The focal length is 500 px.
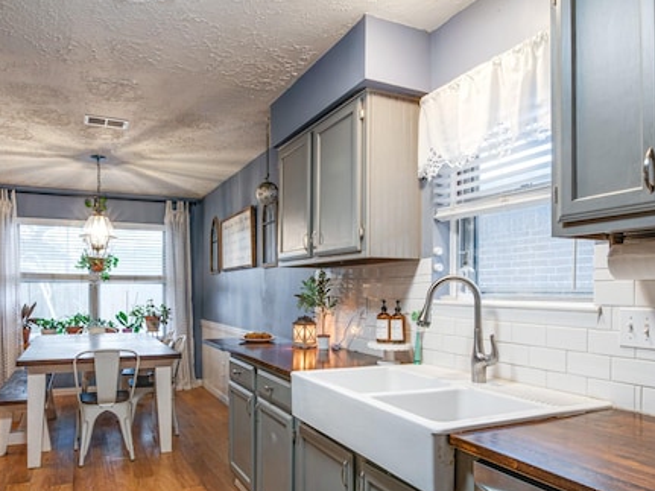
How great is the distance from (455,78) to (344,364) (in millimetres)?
1327

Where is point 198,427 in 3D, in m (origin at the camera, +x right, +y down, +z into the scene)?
(-1.11, 1.56, 4.13)

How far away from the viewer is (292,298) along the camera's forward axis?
3792 millimetres

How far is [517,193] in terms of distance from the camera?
200 centimetres

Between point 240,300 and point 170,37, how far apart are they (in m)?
2.94

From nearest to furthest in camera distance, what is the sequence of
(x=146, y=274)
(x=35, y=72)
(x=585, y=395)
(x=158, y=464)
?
(x=585, y=395), (x=35, y=72), (x=158, y=464), (x=146, y=274)

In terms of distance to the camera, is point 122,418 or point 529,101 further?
point 122,418

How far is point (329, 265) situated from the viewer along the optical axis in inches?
116

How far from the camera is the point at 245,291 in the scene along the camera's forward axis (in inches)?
187

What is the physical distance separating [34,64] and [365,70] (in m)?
1.71

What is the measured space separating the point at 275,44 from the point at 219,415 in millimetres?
3365

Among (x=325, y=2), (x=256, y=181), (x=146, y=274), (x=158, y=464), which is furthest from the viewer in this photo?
(x=146, y=274)

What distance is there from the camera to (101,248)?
13.7ft

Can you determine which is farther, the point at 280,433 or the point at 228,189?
the point at 228,189

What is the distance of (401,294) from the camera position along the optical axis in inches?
98.0

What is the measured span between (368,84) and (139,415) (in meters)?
3.74

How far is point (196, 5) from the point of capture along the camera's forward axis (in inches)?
82.8

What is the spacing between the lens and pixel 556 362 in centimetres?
173

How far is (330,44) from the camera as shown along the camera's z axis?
2.50 metres

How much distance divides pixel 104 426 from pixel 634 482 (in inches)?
165

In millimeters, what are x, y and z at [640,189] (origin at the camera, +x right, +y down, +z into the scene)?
(692, -121, 1206)

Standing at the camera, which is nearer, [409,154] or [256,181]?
[409,154]

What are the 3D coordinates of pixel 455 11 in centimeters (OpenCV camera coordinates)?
(53, -98, 224)
